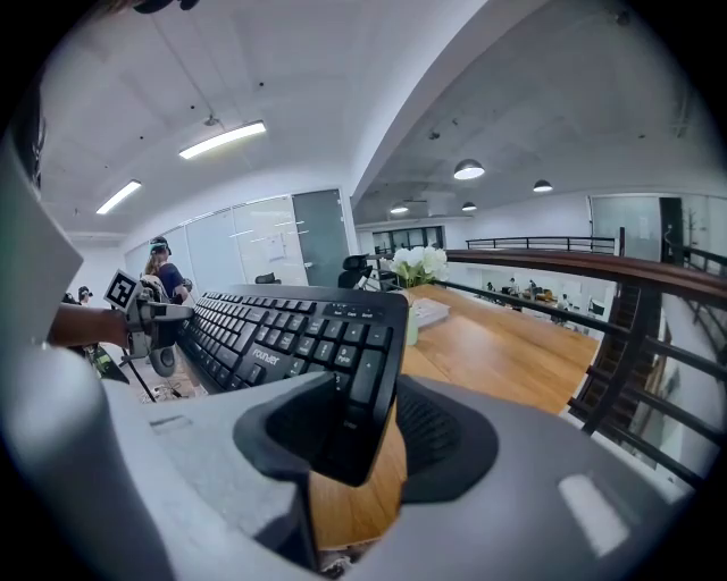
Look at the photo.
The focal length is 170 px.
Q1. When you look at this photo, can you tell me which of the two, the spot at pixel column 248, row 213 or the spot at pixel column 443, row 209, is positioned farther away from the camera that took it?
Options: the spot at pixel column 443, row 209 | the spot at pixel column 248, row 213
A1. the spot at pixel column 443, row 209

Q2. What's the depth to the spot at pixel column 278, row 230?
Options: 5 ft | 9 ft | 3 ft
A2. 9 ft

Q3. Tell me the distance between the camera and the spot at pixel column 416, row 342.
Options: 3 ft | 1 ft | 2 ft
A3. 2 ft

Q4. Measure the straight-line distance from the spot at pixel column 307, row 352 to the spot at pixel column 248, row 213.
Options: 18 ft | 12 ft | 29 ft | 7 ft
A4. 12 ft

